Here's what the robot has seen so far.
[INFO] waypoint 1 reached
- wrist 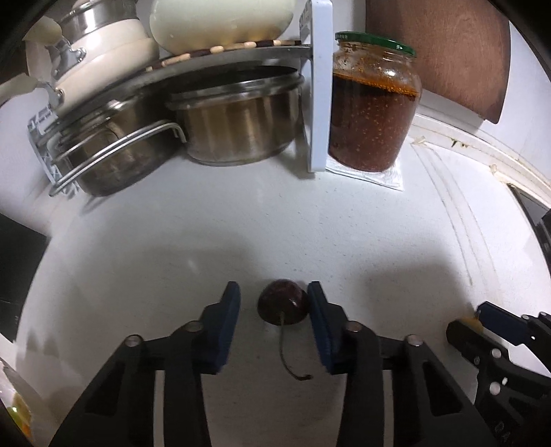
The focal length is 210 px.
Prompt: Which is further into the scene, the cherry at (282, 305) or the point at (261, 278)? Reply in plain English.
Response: Looks like the point at (261, 278).

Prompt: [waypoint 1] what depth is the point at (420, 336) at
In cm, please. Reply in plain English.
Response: I'd estimate 10.2 cm.

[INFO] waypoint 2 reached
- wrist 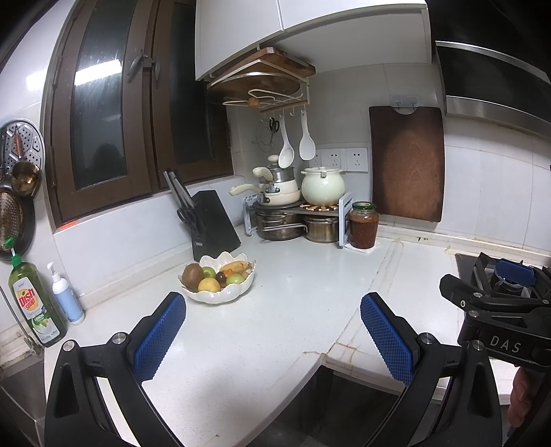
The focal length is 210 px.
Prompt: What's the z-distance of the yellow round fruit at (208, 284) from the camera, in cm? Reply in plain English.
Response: Depth: 45.6 cm.

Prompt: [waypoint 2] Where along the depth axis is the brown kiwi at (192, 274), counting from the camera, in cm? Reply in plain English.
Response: The depth is 47.2 cm.

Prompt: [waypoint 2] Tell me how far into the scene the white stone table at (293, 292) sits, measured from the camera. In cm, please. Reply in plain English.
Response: The white stone table at (293, 292) sits about 49.6 cm away.

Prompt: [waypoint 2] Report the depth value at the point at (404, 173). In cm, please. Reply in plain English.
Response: Maybe 59.6 cm.

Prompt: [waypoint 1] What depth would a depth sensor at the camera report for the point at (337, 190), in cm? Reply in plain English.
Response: Looks like 19.1 cm.

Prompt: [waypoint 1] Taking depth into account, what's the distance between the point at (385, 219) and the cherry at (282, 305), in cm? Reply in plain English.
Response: My estimate is 12.2 cm.

